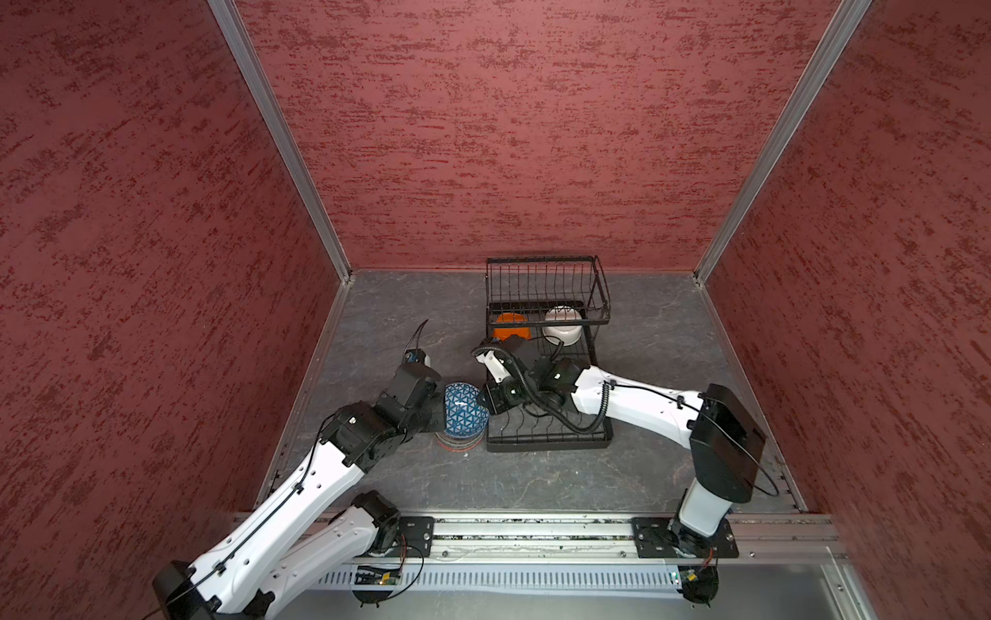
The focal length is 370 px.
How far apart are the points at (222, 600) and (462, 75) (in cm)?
92.8
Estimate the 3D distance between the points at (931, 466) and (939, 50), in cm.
65.7
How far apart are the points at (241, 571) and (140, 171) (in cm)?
58.7
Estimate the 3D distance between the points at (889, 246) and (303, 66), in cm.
120.3
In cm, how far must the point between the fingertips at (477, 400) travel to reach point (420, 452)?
19.8
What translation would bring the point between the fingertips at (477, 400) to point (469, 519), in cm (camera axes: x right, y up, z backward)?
-1.5, -24.4, 2.6
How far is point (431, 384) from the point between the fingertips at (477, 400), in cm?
26.3
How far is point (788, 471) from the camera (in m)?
0.892
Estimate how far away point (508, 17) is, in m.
0.732
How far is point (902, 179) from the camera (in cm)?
63.7
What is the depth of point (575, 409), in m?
0.603
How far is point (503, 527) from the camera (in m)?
0.770
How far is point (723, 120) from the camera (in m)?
0.893
